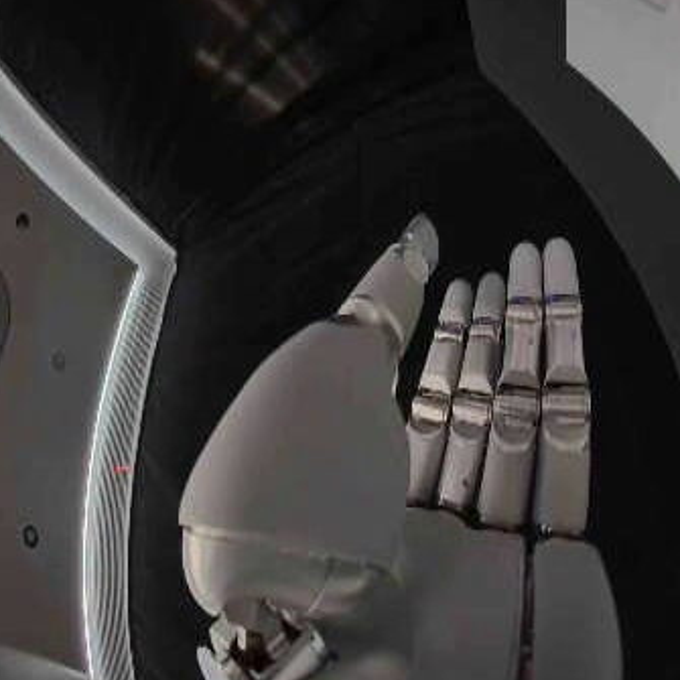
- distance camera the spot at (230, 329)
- Around 1.020 m
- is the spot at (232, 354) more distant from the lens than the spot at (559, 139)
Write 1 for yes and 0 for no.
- 1
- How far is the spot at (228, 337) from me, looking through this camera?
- Around 1.010 m
